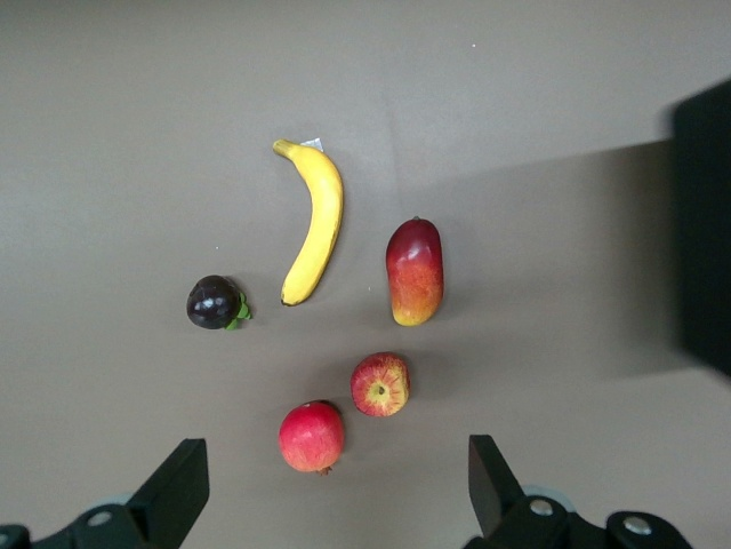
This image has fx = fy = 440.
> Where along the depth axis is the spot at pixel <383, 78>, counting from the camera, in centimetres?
50.0 cm.
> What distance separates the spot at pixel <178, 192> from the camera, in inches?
20.9 in.
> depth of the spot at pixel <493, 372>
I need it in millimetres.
546 mm.
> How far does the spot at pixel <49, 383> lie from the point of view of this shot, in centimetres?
57.8 cm.
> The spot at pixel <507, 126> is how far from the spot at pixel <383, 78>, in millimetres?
151 mm.
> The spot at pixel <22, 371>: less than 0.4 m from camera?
No.
